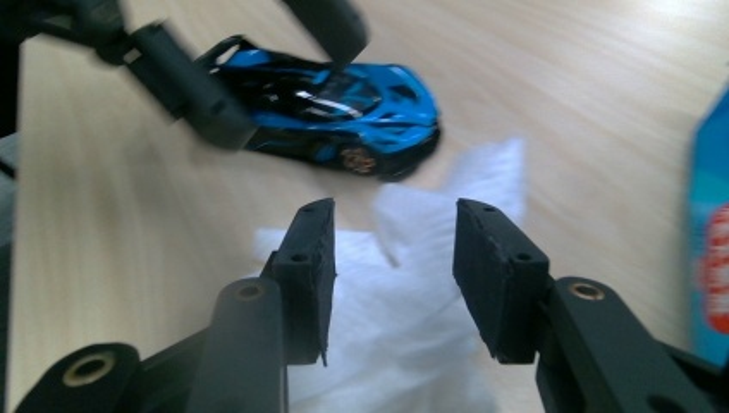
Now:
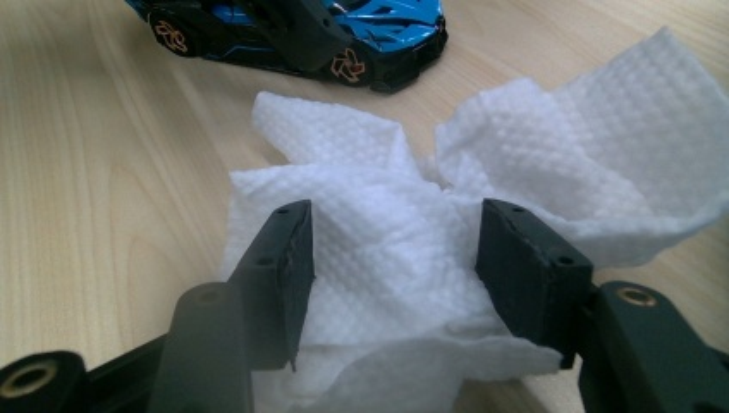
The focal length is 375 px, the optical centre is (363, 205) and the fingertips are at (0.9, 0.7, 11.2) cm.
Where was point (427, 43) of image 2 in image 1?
[424, 142]
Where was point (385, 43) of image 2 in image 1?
[390, 145]
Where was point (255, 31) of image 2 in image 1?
[283, 131]
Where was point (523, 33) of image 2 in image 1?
[506, 128]
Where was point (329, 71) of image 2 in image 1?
[344, 164]
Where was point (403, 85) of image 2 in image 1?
[404, 175]
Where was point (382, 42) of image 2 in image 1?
[387, 144]
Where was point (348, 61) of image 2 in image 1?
[360, 156]
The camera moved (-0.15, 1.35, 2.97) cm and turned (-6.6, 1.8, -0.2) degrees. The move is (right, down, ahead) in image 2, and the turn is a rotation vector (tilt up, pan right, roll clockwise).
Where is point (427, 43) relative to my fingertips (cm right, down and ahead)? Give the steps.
Same point in image 1: (424, 142)
Lens distortion: small
Without the rotation = (424, 142) rotated by (6.6, -1.8, 0.2) degrees = (414, 97)
Parallax in y = 97 - 43 = 54 px
Pixels from centre = 97 - 205 = -108 px
Depth = (focal length * move down - pixels from centre * move ahead) / parallax = (375 * 1.35 - (-108) * 2.97) / 54 = (506.25 - (-320.76)) / 54 = 827.01 / 54 = 15.3 cm
Right of the camera = (x - centre x) * depth / focal length = (427 - 363) * 15.3 / 375 = 2.6 cm
Down from the camera = (y - centre y) * depth / focal length = (43 - 205) * 15.3 / 375 = -6.6 cm
From the fingertips = (right, down, depth) - fingertips = (2.6, -6.6, 15.3) - (0.9, 0.7, 11.2) = (1.7, -7.3, 4.1) cm
Between the fingers? no
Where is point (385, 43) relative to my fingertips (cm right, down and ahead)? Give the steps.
Same point in image 1: (390, 145)
Lens distortion: small
Without the rotation = (390, 145) rotated by (6.6, -1.8, 0.2) degrees = (379, 100)
Parallax in y = 100 - 43 = 57 px
Pixels from centre = 100 - 205 = -105 px
Depth = (focal length * move down - pixels from centre * move ahead) / parallax = (375 * 1.35 - (-105) * 2.97) / 57 = (506.25 - (-311.85)) / 57 = 818.1 / 57 = 14.4 cm
Right of the camera = (x - centre x) * depth / focal length = (385 - 363) * 14.4 / 375 = 0.8 cm
Down from the camera = (y - centre y) * depth / focal length = (43 - 205) * 14.4 / 375 = -6.2 cm
From the fingertips = (right, down, depth) - fingertips = (0.8, -6.2, 14.4) - (0.9, 0.7, 11.2) = (-0.1, -6.9, 3.2) cm
Between the fingers? no
